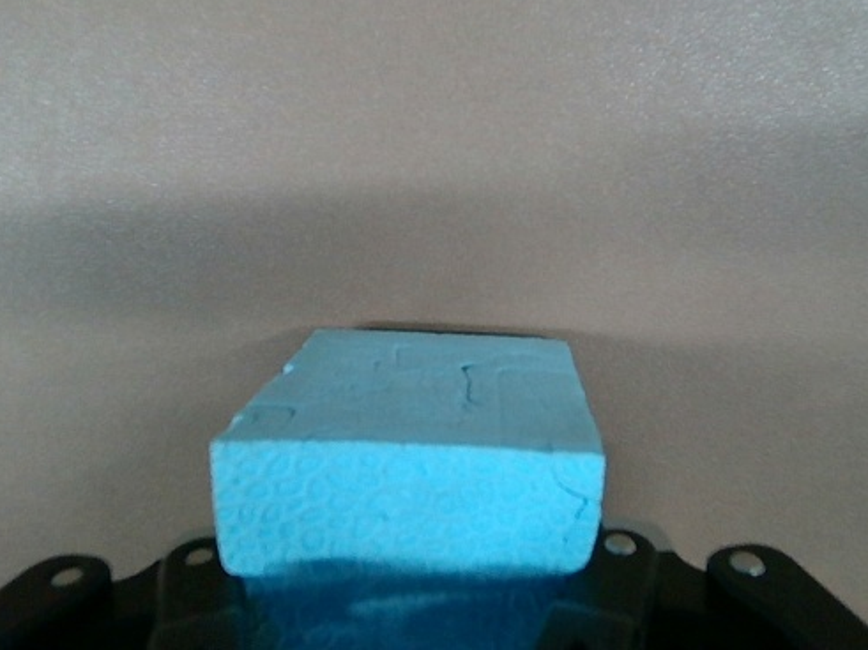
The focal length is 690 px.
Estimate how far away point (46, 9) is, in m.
0.17
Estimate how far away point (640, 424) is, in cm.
17.2
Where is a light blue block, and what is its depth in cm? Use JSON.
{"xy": [398, 451], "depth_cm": 10.1}
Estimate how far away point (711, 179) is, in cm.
16.4
